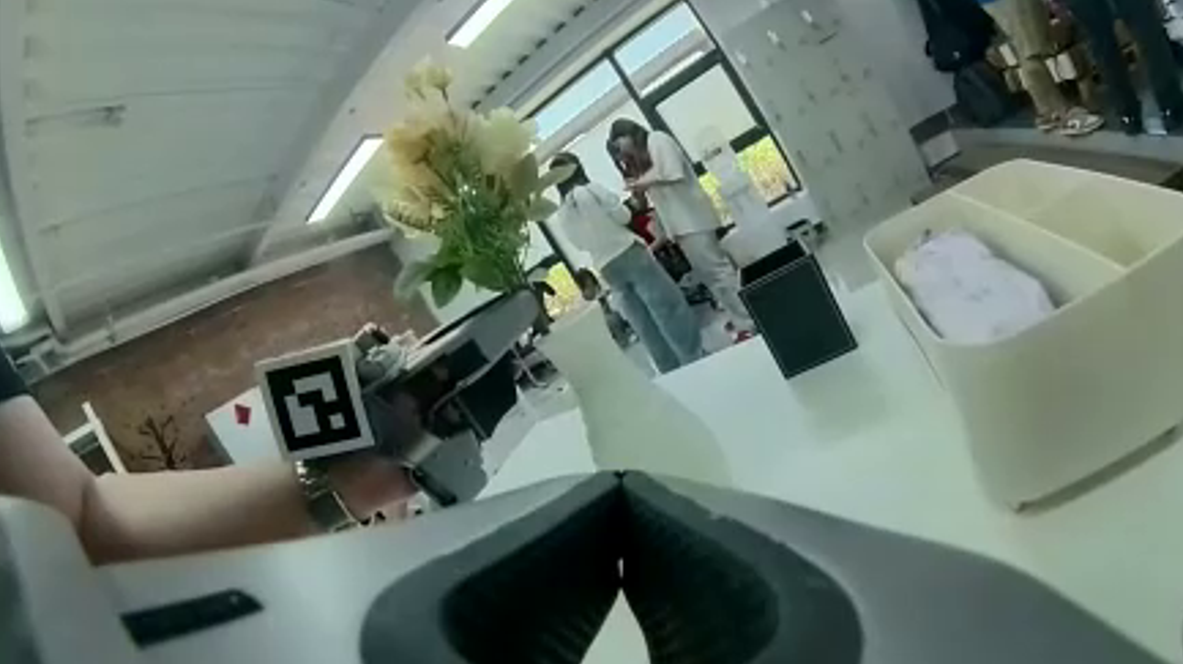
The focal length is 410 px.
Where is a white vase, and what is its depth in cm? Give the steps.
Location: (624, 405)
Edges: (596, 458), (668, 391)
Apparent span = √((668 − 596)² + (458 − 391)²) = 98 px
Physical span ≈ 7.6 cm
Distance from the camera = focal length × physical span / apparent span = 410 × 7.6 / 98 = 31.8 cm
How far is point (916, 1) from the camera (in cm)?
239.7
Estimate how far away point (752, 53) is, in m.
2.822
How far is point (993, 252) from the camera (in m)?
0.211
